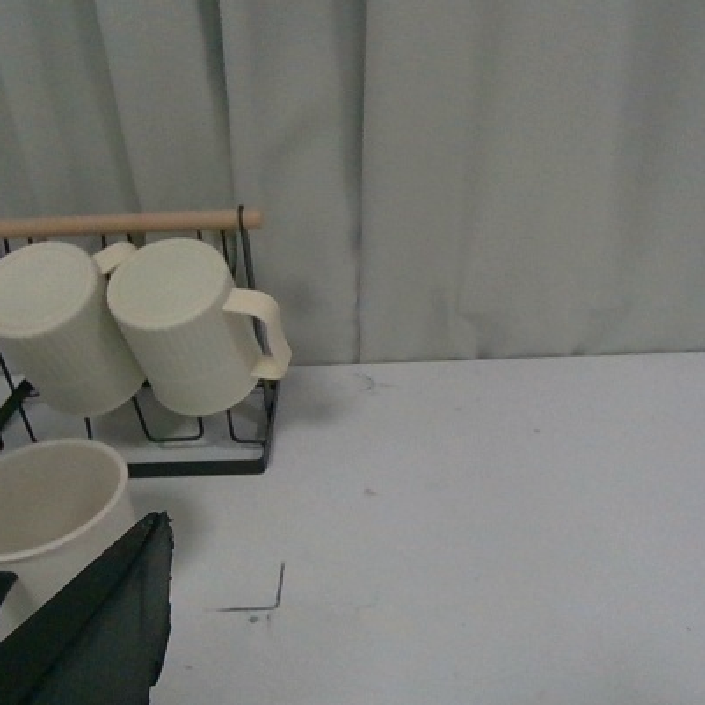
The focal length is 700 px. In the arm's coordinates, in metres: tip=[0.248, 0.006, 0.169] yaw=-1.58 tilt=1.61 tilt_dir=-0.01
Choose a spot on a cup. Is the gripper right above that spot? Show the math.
Cup: pixel (178, 306)
Where the gripper would land: below the image
Offset right in the image ~ -0.126 m
Offset up in the image ~ 0.305 m
Image right, in the arm's axes = (cos(yaw), sin(yaw)) = (cos(-1.58), sin(-1.58)) = (-0.009, -1.000)
Image up, in the arm's axes = (-sin(yaw), cos(yaw)) = (1.000, -0.009)
Move = offset right * image right + offset up * image up = -0.126 * (-0.009, -1.000) + 0.305 * (1.000, -0.009) = (0.306, 0.123) m
Target = tip + move = (0.248, 0.006) + (0.306, 0.123) = (0.554, 0.129) m
Distance to move = sqrt(0.306**2 + 0.123**2) = 0.330 m
Lined up (within 0.02 m)? 0.330 >= 0.02, so no
